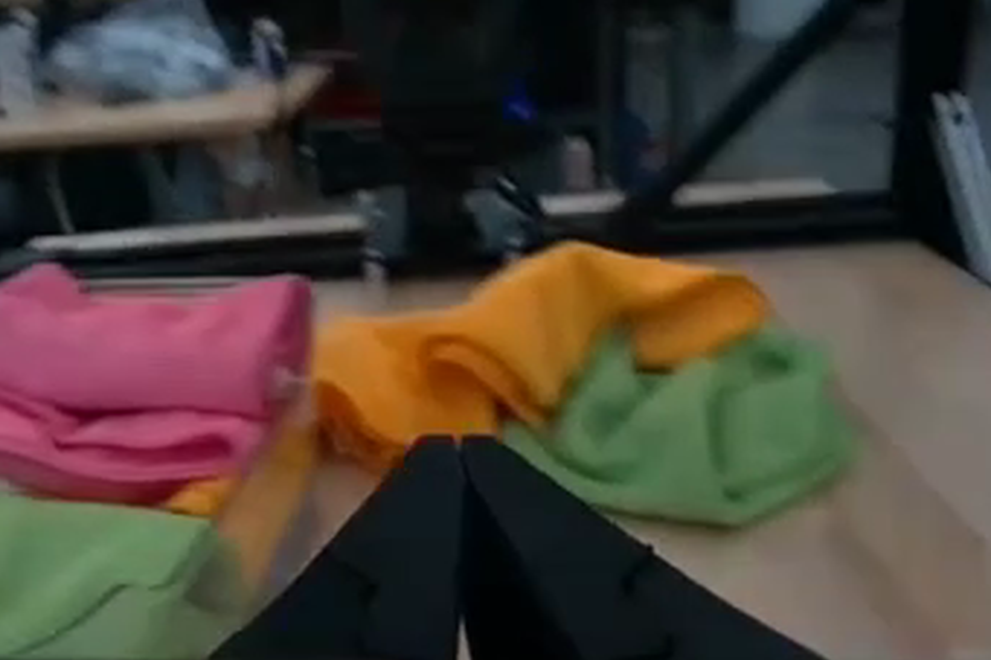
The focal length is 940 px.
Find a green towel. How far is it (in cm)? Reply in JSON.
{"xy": [707, 443], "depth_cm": 41.5}
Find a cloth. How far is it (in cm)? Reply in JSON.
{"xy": [422, 373], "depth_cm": 47.5}
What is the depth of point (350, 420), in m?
0.479
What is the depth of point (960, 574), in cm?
36.8
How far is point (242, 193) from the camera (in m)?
2.728
